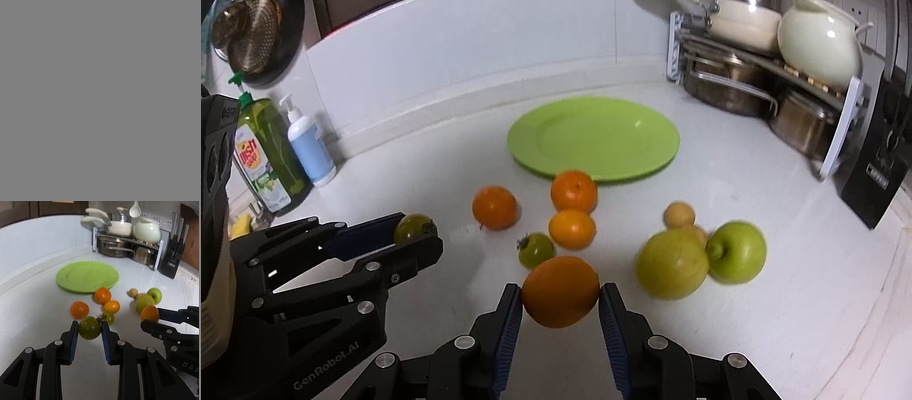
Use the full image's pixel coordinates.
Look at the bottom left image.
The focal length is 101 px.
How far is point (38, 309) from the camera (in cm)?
24.2
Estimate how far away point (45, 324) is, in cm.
20.8
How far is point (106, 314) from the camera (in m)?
0.203
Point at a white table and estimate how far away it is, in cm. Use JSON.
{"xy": [17, 318], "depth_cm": 21.5}
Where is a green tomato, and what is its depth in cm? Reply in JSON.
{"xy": [89, 328], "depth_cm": 10.8}
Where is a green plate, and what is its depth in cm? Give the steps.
Position in the image: (74, 278)
Edge pixels: (55, 276), (119, 277)
Span in pixels = sqrt((119 - 55)^2 + (277 - 276)^2) = 64 px
Real span ≈ 21.6 cm
Depth = focal length * real span / span in pixels = 101 * 21.6 / 64 = 34.1 cm
